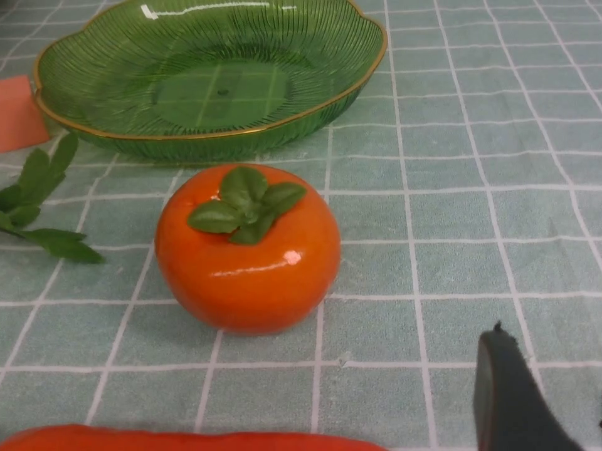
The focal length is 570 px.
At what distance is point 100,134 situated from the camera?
357 mm

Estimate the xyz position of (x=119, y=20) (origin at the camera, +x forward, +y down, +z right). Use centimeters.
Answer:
(48.1, -16.7, -14.7)

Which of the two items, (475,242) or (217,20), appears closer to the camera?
(475,242)

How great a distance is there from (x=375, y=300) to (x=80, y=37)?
31.6cm

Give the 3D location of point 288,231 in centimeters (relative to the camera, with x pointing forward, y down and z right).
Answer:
(24.7, 0.3, -0.6)

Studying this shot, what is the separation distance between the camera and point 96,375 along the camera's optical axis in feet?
0.893

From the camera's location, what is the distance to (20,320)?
0.990 feet

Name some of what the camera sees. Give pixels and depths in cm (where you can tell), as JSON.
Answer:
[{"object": "carrot", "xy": [189, 440]}, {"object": "persimmon", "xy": [247, 250], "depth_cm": 24.3}]

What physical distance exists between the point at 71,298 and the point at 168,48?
26.8cm

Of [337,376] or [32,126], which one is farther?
[32,126]

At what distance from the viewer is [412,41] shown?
19.72 inches

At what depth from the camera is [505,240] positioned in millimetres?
307

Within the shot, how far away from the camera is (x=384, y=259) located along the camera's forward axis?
30.7cm

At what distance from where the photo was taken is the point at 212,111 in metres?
0.438

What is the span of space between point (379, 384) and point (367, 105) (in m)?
0.239

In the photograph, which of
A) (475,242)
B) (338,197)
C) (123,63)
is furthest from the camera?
(123,63)

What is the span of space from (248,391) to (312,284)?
0.189ft

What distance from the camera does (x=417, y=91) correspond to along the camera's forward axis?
0.435m
